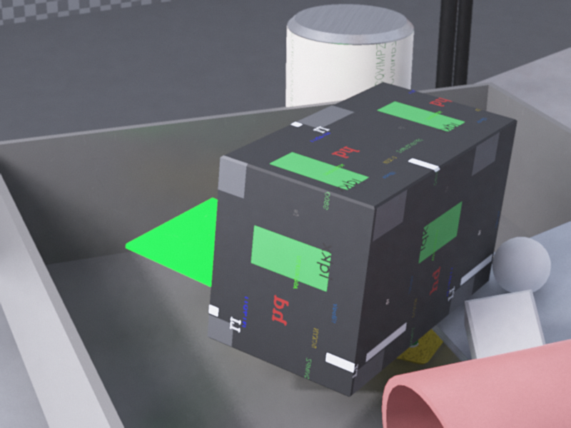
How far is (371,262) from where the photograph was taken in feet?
1.45

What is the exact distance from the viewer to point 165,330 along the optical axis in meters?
0.61

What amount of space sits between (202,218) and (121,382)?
0.307 ft

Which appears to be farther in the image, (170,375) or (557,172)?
(557,172)

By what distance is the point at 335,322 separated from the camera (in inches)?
17.89

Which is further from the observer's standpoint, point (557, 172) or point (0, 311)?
point (557, 172)

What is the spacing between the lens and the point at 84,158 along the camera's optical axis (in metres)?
0.66

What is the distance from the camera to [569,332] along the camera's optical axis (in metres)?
0.52

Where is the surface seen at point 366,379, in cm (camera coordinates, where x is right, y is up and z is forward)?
(3.1, -6.2, 47.0)

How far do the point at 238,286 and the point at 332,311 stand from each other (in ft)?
0.14

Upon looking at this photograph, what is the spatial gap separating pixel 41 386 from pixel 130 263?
14.3 centimetres

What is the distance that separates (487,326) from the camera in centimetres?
48.8

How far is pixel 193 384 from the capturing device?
56.4cm

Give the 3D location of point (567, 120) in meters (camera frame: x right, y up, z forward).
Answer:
(0.203, 0.068, 0.898)

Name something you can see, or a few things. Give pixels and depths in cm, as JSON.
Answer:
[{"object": "block", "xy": [502, 324], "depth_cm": 48.8}, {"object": "ball", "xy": [521, 265], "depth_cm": 53.1}]

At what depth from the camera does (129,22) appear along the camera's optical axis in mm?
3306

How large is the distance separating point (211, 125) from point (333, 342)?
0.801 ft

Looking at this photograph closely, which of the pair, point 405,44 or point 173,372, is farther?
point 405,44
